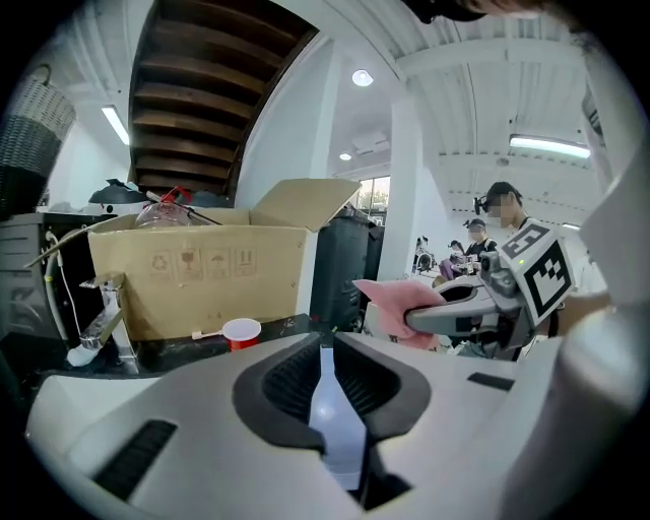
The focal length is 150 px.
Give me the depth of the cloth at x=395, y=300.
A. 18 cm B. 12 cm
A
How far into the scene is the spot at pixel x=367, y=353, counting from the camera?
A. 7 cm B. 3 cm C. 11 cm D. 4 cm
A
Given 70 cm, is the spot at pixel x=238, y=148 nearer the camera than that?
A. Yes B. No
B
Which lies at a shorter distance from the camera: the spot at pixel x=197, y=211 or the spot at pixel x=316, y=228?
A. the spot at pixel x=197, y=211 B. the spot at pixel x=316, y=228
B
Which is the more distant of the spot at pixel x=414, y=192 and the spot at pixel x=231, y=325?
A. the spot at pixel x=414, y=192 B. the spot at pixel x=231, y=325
A
